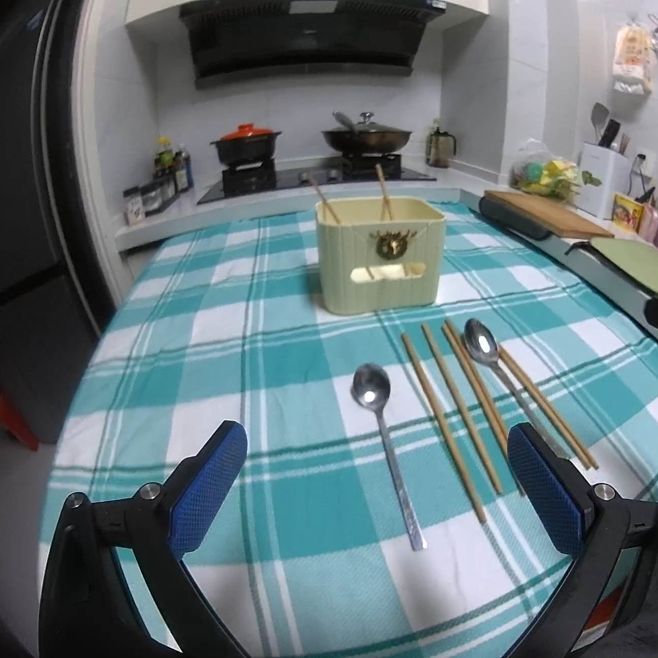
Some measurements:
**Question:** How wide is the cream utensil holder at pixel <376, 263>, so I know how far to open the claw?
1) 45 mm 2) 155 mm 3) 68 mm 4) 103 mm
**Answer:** 2) 155 mm

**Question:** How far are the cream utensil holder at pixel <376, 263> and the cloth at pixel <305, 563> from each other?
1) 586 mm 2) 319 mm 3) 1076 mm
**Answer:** 2) 319 mm

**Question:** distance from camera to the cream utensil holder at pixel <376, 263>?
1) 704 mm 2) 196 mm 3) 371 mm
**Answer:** 3) 371 mm

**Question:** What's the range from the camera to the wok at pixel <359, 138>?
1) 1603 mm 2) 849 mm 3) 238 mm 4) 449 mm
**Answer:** 2) 849 mm

